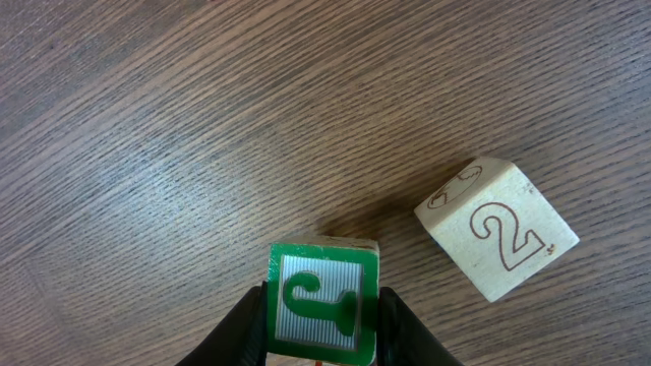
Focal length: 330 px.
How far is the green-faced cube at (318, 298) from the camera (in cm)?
8.5
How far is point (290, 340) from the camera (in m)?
0.09
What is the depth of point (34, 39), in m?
0.14
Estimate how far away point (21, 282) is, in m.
0.15
